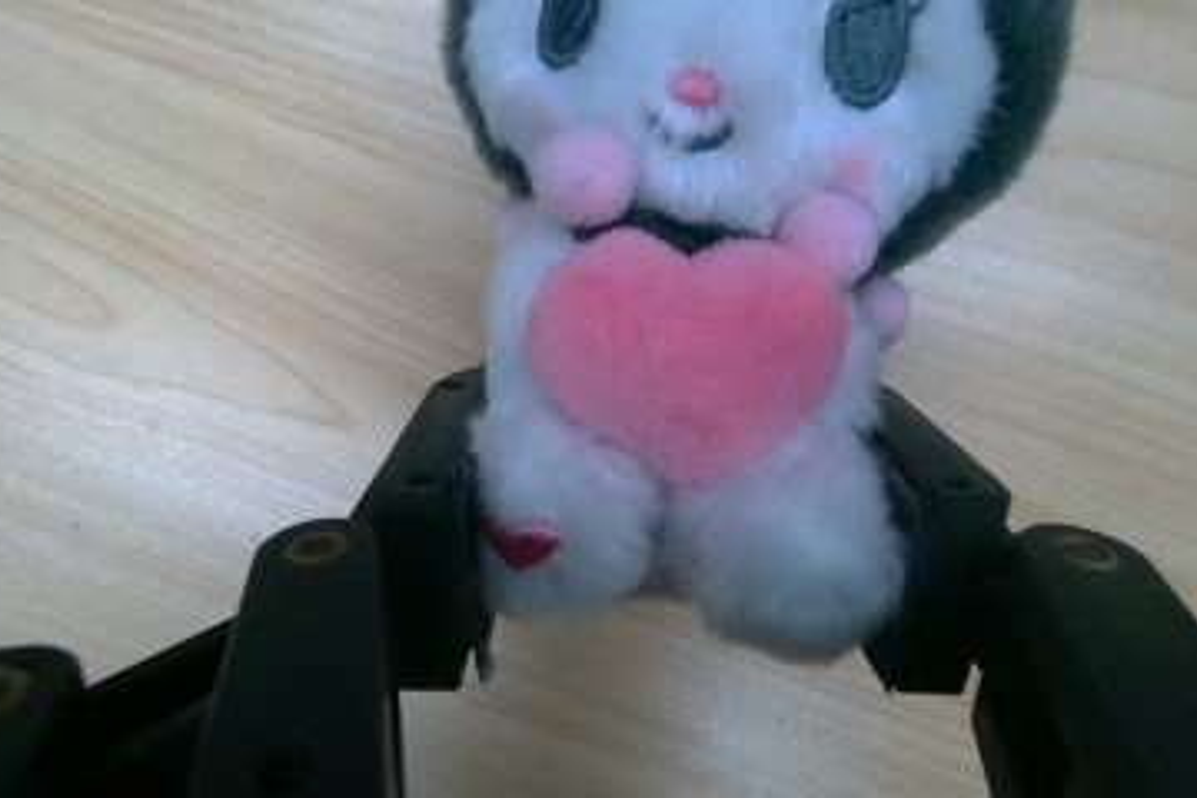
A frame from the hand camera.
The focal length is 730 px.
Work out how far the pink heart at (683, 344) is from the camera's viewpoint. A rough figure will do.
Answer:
6 centimeters.
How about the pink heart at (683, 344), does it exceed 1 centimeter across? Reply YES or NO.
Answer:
YES.
